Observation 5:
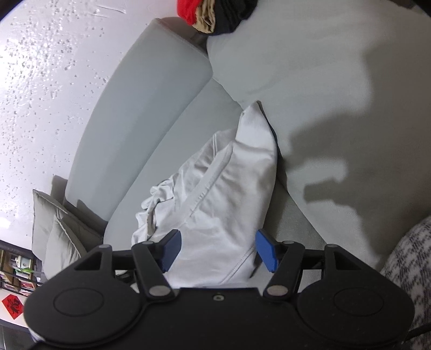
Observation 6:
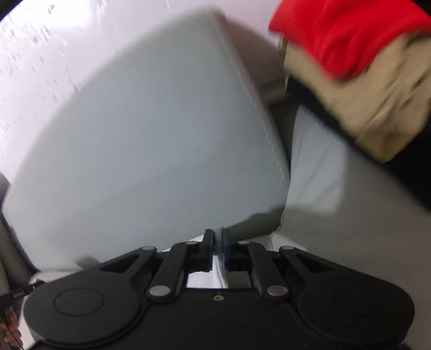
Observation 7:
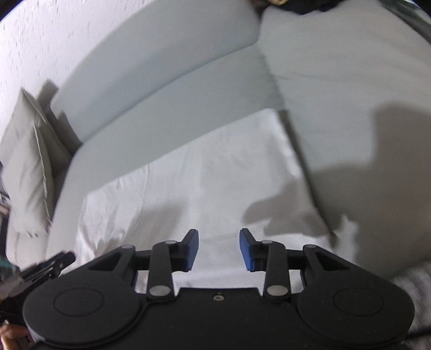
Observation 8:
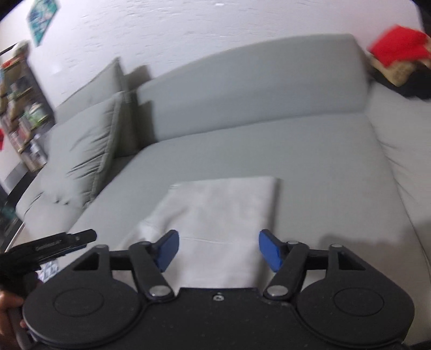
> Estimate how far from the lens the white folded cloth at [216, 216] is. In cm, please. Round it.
33 cm
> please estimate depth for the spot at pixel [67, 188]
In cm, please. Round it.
62 cm
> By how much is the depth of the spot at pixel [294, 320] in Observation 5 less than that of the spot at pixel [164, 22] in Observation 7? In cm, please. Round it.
34 cm
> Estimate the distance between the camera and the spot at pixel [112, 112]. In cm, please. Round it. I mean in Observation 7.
60 cm
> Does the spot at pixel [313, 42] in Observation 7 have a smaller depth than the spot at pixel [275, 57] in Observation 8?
yes
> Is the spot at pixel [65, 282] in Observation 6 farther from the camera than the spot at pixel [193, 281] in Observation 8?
no
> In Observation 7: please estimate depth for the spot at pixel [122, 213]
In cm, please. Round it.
30 cm
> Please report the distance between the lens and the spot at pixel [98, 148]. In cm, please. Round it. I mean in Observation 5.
62 cm
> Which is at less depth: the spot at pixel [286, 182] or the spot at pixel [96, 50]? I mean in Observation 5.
the spot at pixel [286, 182]
